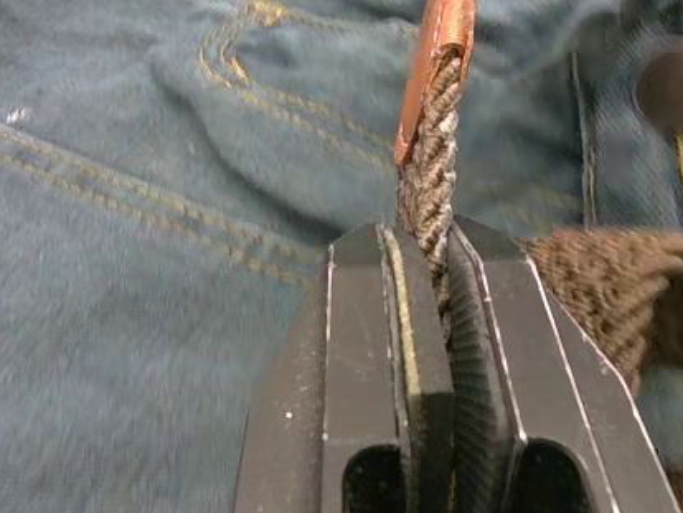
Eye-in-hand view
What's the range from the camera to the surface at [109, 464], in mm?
129

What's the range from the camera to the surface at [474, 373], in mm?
67

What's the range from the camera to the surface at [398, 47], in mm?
174

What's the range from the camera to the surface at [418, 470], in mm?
64

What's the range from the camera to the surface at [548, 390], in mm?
62

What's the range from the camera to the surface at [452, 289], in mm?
81

